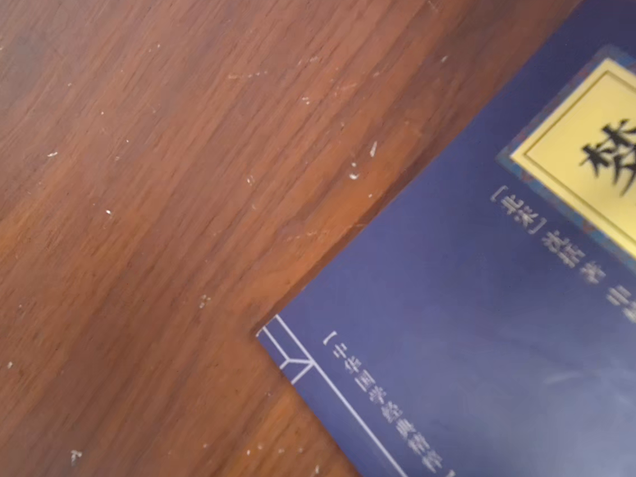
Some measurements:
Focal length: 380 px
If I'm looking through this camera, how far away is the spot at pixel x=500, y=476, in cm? 9.8 cm
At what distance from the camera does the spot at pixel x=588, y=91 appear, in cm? 12.4 cm
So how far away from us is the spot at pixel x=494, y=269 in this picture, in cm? 11.3 cm
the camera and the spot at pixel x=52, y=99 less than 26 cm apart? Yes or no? Yes
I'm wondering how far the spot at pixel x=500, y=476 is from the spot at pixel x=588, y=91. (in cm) 10.5 cm
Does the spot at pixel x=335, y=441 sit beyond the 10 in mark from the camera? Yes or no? No
